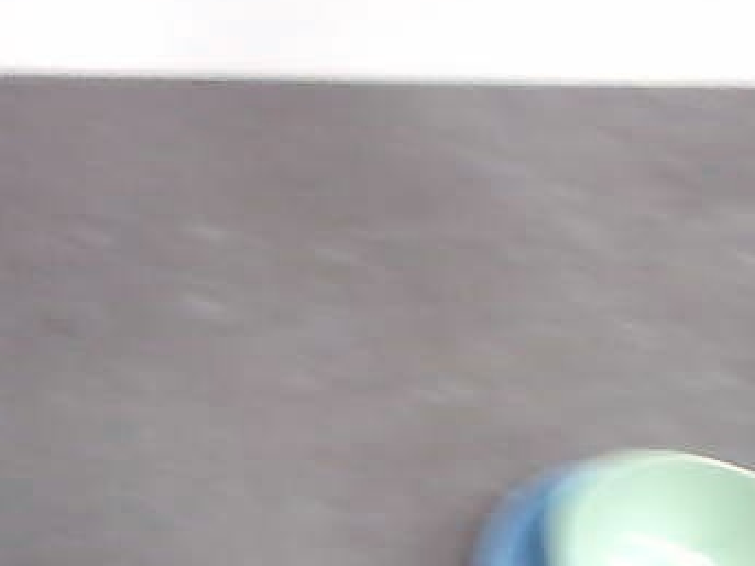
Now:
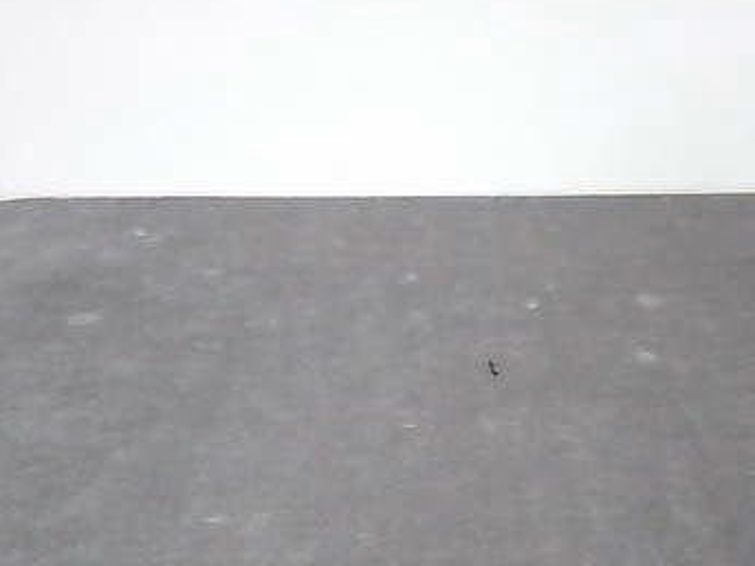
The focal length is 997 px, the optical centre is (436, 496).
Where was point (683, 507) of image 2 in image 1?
[230, 481]
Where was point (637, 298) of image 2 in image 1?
[197, 230]
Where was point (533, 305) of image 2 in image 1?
[98, 240]
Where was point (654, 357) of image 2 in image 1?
[212, 308]
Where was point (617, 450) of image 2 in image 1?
[177, 422]
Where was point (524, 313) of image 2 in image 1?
[90, 253]
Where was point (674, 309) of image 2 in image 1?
[231, 244]
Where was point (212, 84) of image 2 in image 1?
out of view
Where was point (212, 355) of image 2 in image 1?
out of view
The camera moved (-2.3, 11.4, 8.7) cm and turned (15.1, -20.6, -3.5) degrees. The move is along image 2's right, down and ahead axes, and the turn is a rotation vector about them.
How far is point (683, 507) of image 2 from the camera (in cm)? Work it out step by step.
Match in image 1: (230, 481)
Lens distortion: small
With the camera's turn undone = (230, 481) rotated by (-15.1, 20.6, 3.5) degrees = (587, 749)
Shift in y = 749 - 507 = 242 px
Pixels from centre = 749 - 496 = 253 px
Depth = (focal length × move down - pixels from centre × move ahead) / shift = (997 × 11.4 - 253 × 8.7) / 242 = (11365.8 - 2201.1) / 242 = 9164.7 / 242 = 37.9 cm
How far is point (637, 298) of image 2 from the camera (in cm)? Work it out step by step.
Match in image 1: (197, 230)
Lens distortion: small
With the camera's turn undone = (197, 230) rotated by (-15.1, 20.6, 3.5) degrees = (572, 501)
Shift in y = 501 - 298 = 203 px
Pixels from centre = 501 - 496 = 5 px
Depth = (focal length × move down - pixels from centre × move ahead) / shift = (997 × 11.4 - 5 × 8.7) / 203 = (11365.8 - 43.5) / 203 = 11322.3 / 203 = 55.8 cm
